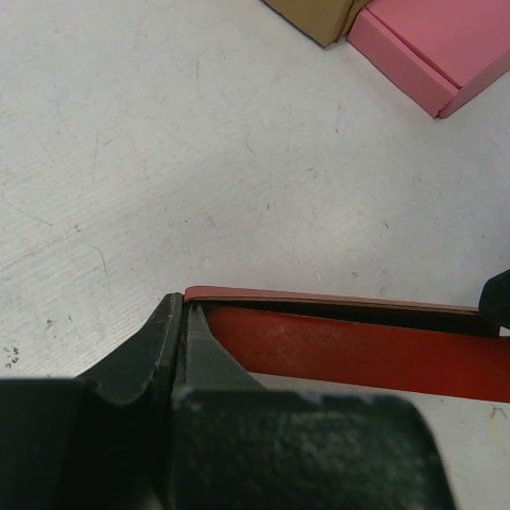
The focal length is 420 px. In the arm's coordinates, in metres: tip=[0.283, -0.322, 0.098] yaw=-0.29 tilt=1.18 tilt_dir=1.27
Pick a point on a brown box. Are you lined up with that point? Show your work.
Brown box: at (327, 20)
Going straight down, the gripper lands at: (186, 336)
Offset right in the picture: about 0.088 m
Offset up in the picture: about 0.199 m
Picture right, in the arm's axes = (cos(yaw), sin(yaw)) = (cos(-0.29), sin(-0.29)) = (0.958, -0.286)
Picture up, in the arm's axes = (-sin(yaw), cos(yaw)) = (0.286, 0.958)
Move = offset right * picture right + offset up * picture up = 0.088 * (0.958, -0.286) + 0.199 * (0.286, 0.958) = (0.141, 0.165) m
New position = tip + move = (0.283, -0.322) + (0.141, 0.165) = (0.424, -0.157) m
Distance to move = sqrt(0.141^2 + 0.165^2) = 0.217 m
Lined up (within 0.02 m)? 0.217 >= 0.02, so no
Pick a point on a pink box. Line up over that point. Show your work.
Pink box: at (443, 50)
Going straight down, the gripper lands at: (186, 336)
Offset right in the picture: about 0.154 m
Offset up in the picture: about 0.171 m
Picture right, in the arm's axes = (cos(yaw), sin(yaw)) = (cos(-0.29), sin(-0.29)) = (0.958, -0.286)
Picture up, in the arm's axes = (-sin(yaw), cos(yaw)) = (0.286, 0.958)
Move = offset right * picture right + offset up * picture up = 0.154 * (0.958, -0.286) + 0.171 * (0.286, 0.958) = (0.196, 0.120) m
New position = tip + move = (0.283, -0.322) + (0.196, 0.120) = (0.479, -0.202) m
Distance to move = sqrt(0.196^2 + 0.120^2) = 0.230 m
Lined up already (within 0.02 m)? 0.230 >= 0.02, so no
